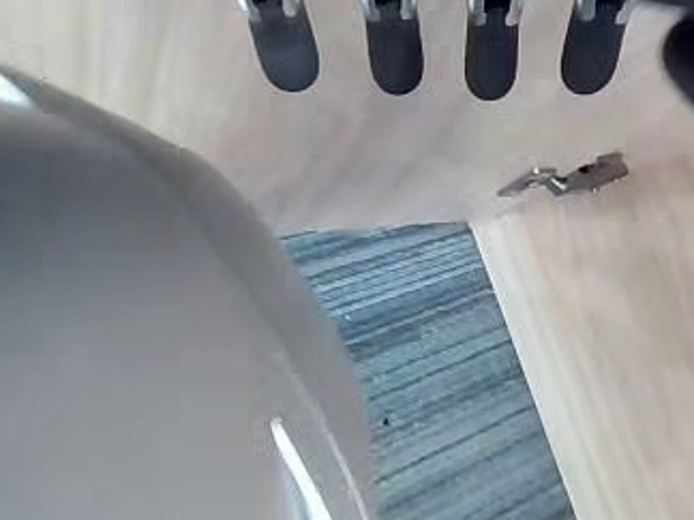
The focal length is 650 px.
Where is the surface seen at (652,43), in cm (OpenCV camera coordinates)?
(12.7, -9.0, 24.8)

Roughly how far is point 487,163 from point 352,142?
0.344 ft

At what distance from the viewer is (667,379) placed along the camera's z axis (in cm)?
56.1

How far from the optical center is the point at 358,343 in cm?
57.5

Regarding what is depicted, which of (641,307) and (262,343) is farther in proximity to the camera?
(641,307)

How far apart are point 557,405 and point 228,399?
0.539 metres

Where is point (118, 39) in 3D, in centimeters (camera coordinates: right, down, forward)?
(-7.1, -7.0, 21.8)

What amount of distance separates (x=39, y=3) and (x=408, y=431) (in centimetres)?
45.5

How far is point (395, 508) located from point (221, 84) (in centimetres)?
41.2

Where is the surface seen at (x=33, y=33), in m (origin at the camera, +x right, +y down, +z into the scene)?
(-0.092, -0.069, 0.212)

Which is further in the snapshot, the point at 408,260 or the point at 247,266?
the point at 408,260

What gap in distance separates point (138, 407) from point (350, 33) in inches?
7.10

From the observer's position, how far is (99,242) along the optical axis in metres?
0.077

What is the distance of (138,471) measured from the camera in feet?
0.224

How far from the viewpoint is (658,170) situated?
58.6 centimetres

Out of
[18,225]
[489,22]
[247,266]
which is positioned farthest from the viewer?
[489,22]

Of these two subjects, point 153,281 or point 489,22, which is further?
point 489,22

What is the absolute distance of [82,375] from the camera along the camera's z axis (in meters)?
0.068

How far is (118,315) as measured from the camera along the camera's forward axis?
7.4cm

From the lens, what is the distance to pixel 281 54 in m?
0.138

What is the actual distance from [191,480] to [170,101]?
22.1cm

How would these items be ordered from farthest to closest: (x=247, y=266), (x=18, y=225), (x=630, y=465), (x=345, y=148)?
1. (x=630, y=465)
2. (x=345, y=148)
3. (x=247, y=266)
4. (x=18, y=225)

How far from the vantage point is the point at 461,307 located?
60.5cm
